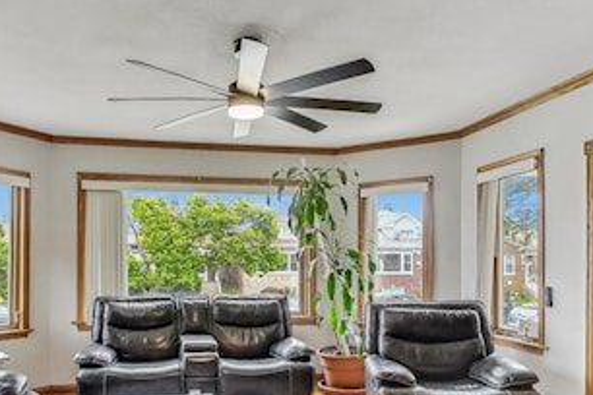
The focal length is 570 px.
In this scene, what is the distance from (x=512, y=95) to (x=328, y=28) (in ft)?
6.67

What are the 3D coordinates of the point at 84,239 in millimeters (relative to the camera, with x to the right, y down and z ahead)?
(-2112, 417, 5428)

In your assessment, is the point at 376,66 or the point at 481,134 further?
the point at 481,134

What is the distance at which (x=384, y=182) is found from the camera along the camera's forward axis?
610 cm

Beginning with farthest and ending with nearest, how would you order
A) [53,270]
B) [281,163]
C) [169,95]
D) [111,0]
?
[281,163] → [53,270] → [169,95] → [111,0]

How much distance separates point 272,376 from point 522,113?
2.93 m

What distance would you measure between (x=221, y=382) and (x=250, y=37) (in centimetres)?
259

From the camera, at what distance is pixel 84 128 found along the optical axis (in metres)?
5.26

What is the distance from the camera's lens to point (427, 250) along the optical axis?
19.3 ft

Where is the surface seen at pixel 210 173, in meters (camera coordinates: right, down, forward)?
(-0.92, -0.23, 5.97)

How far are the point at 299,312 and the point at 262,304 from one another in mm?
1069

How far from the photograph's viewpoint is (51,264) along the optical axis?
527cm

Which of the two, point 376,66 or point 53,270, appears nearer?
point 376,66

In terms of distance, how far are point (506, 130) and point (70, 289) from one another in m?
4.23

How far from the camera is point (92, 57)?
3584 mm

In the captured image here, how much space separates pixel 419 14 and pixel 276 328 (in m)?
2.97

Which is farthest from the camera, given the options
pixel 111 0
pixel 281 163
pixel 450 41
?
pixel 281 163

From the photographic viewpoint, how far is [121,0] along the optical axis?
2902mm

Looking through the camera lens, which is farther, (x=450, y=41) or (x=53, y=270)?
(x=53, y=270)

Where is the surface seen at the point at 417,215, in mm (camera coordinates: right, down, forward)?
(1225, 225, 6061)

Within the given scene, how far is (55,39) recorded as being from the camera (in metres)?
3.32

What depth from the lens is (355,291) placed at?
19.7ft

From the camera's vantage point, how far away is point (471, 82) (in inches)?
170
